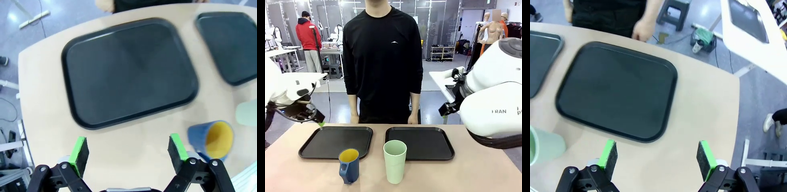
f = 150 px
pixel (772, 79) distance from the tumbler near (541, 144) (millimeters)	2488
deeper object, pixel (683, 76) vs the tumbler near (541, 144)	pixel (683, 76)
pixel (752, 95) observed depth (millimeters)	1531
